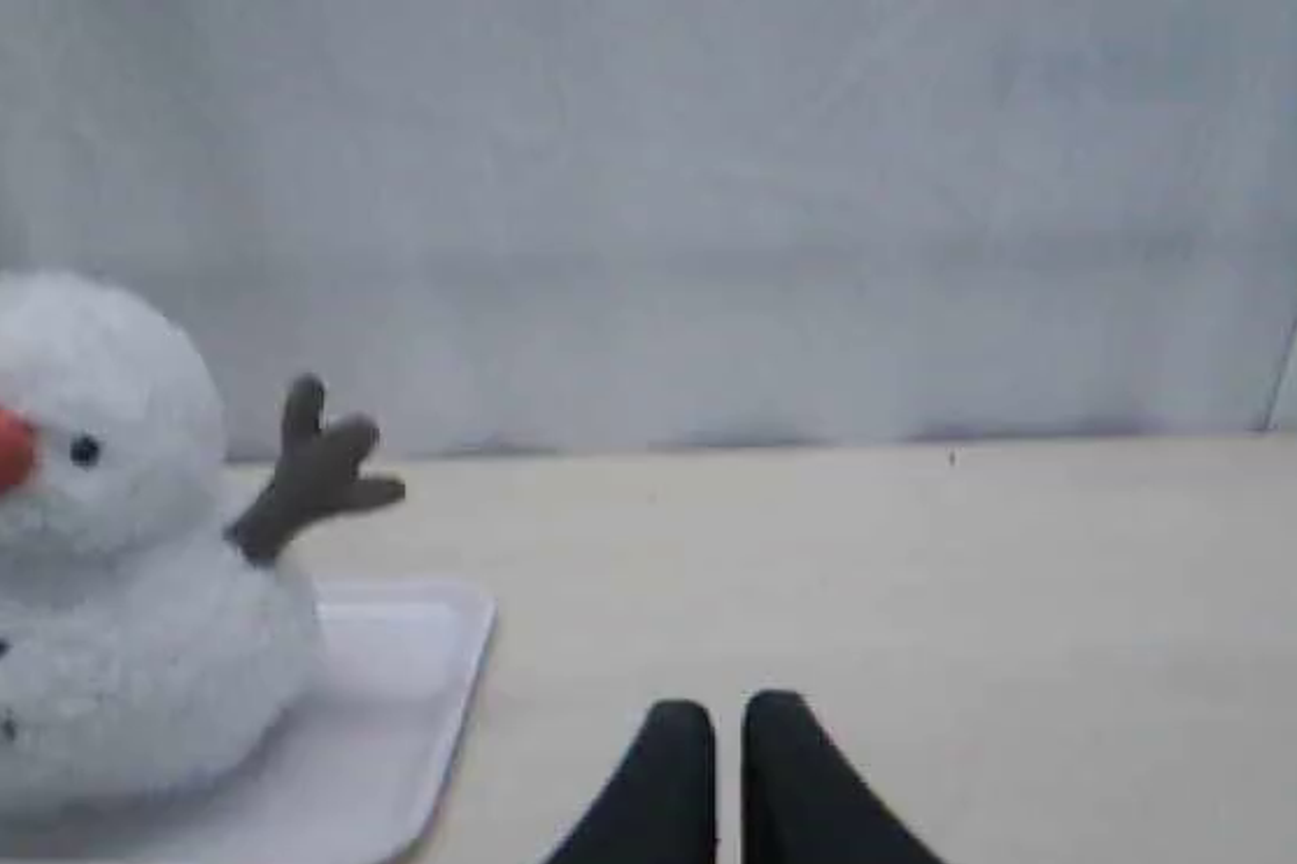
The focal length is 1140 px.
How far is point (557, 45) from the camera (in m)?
0.626
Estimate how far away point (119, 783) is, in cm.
41.5
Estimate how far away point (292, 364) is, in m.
0.706
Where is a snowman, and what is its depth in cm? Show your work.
Pixel: (87, 562)
Opposite edges: (172, 324), (172, 790)
Size in pixels = 790 − 324 = 466 px
Actual size ≈ 16.9 cm
Distance = focal length × actual size ÷ size in pixels = 1140 × 16.9 ÷ 466 = 41.3 cm
